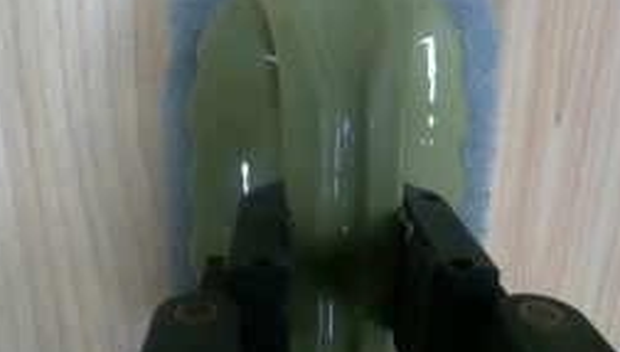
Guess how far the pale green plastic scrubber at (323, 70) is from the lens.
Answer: Around 3.6 in.
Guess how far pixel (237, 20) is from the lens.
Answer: Around 3.8 in.
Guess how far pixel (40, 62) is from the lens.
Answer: Around 5.4 in.
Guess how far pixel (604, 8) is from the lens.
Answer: Around 9.1 in.
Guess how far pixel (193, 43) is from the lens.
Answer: Around 4.5 in.
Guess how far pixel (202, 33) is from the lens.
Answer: Around 4.1 in.
